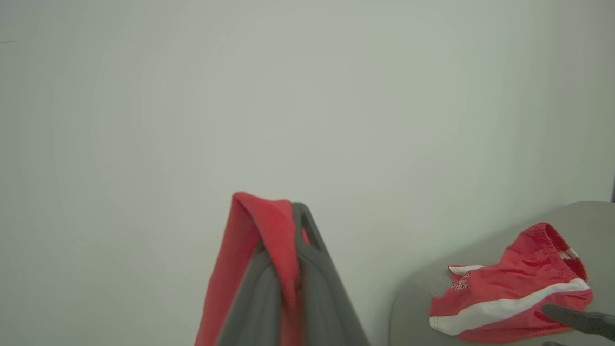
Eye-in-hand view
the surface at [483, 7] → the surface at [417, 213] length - 51.5 centimeters
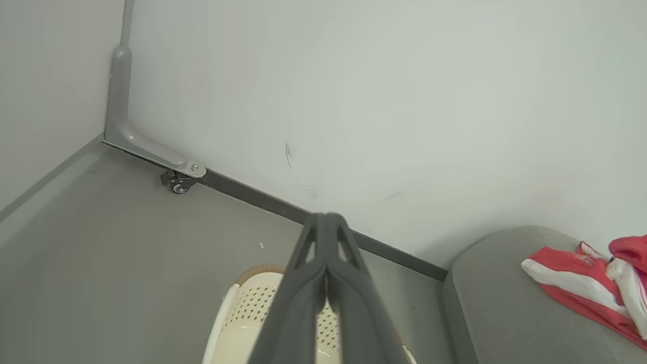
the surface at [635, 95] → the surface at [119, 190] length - 99.2 centimeters
